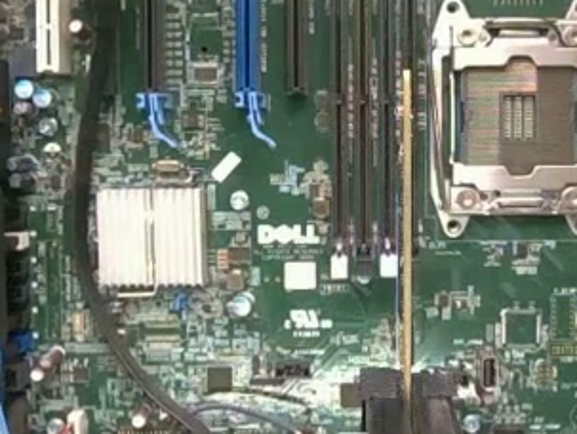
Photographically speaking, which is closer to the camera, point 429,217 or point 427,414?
point 427,414

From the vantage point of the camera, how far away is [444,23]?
31.4cm

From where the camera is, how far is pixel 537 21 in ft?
1.01

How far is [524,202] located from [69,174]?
198 millimetres

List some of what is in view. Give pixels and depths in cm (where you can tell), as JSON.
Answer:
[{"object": "empty CPU socket", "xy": [522, 111], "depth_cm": 31.4}, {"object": "motherboard", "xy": [254, 273], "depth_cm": 33.5}, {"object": "thin green stick", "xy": [408, 252]}]

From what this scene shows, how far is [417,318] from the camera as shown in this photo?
330mm

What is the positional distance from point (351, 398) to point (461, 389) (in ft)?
0.16

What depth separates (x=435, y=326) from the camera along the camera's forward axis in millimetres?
330

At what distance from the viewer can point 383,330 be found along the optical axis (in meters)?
0.33

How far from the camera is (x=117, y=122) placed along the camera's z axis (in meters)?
0.33

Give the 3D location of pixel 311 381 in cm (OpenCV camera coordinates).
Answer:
(1.1, 7.2, 33.7)

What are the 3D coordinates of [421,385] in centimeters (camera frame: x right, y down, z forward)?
(2.7, 3.4, 15.2)

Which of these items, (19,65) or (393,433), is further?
(19,65)

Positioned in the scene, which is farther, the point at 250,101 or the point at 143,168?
the point at 143,168

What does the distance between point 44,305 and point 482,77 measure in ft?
0.71

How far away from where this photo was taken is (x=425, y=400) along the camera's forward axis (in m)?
0.14

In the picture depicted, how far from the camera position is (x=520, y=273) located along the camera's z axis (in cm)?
32.4

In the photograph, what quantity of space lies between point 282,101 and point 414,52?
0.06 metres
